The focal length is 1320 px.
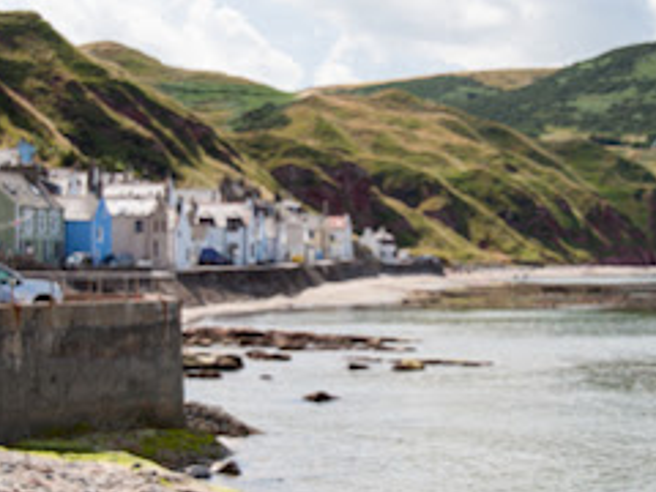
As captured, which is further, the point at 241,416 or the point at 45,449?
the point at 241,416

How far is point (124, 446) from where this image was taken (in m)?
33.0

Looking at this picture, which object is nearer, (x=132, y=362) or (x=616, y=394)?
(x=132, y=362)

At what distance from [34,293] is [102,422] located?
5.51m

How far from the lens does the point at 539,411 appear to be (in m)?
48.1

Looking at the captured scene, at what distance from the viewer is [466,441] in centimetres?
4028

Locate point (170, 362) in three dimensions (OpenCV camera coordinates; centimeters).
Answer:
(-430, 320, 3630)

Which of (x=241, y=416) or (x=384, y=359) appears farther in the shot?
(x=384, y=359)

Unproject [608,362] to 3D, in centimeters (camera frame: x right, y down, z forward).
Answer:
(1487, 618, 6926)

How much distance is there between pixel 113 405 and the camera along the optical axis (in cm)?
3457

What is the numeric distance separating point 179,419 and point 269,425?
631cm

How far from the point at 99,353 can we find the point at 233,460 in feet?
14.8

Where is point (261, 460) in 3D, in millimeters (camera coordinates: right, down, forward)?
(-1774, 5722, 35101)

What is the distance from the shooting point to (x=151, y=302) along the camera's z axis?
36.2 m

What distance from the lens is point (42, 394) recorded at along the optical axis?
32560 mm

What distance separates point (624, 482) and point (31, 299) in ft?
56.0

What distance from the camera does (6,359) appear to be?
31.6 m

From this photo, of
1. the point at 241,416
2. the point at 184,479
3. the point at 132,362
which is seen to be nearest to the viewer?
the point at 184,479

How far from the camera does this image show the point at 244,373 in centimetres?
5992

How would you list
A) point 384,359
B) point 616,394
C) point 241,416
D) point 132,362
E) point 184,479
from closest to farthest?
point 184,479 < point 132,362 < point 241,416 < point 616,394 < point 384,359

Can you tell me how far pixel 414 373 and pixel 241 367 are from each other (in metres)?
8.13

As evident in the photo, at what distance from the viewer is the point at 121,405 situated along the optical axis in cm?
3481

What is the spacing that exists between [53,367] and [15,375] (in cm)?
134
